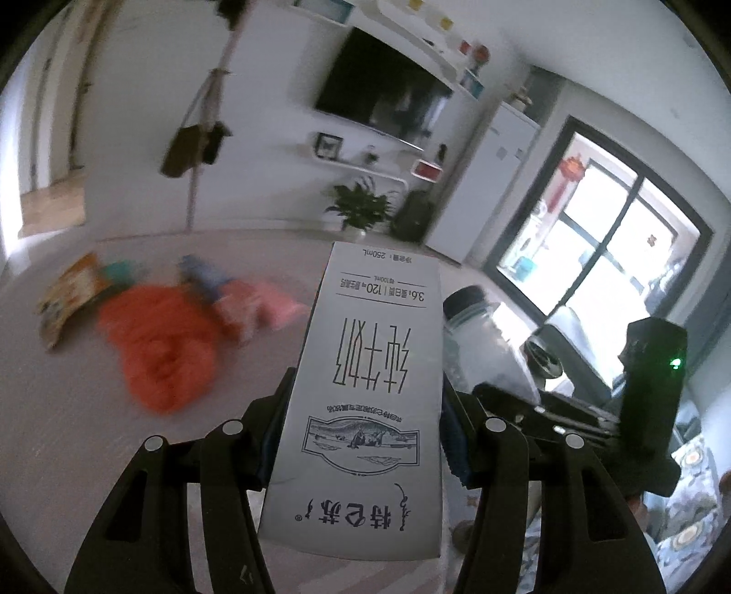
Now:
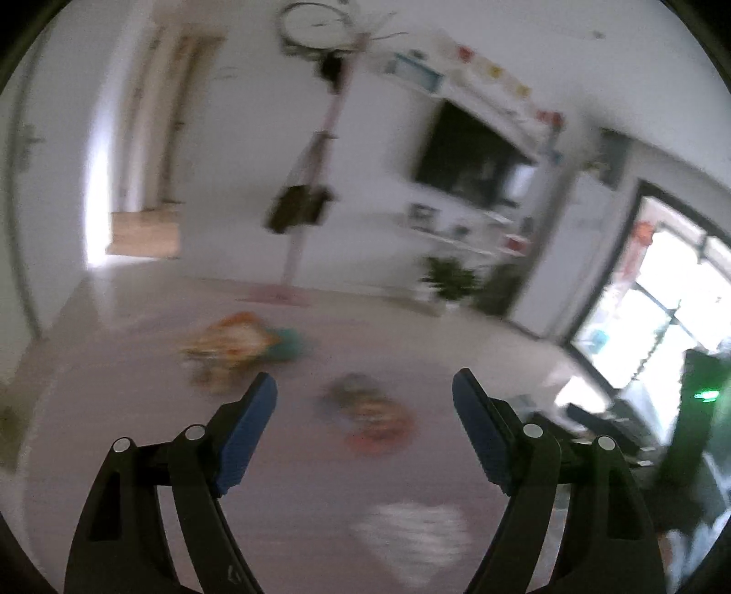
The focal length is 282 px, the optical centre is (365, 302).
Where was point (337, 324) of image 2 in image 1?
[182, 249]
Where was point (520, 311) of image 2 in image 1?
[437, 238]
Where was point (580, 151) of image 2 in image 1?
[503, 84]
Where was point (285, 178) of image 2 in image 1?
[181, 120]
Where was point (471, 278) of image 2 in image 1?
[382, 204]
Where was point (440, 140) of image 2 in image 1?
[347, 68]
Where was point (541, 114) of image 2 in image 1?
[464, 46]
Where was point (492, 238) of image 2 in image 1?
[403, 165]
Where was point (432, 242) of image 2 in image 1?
[341, 171]
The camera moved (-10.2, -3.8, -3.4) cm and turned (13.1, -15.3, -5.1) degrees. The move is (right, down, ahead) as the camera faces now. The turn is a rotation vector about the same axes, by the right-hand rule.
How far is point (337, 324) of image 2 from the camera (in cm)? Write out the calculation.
Match in image 1: (182, 249)
Lens distortion: too large to triangulate
Depth by eye ≈ 39.4 cm
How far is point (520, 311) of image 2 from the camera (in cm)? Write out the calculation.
Match in image 1: (437, 238)
Lens distortion: too large to triangulate
Depth by eye ≈ 248.5 cm
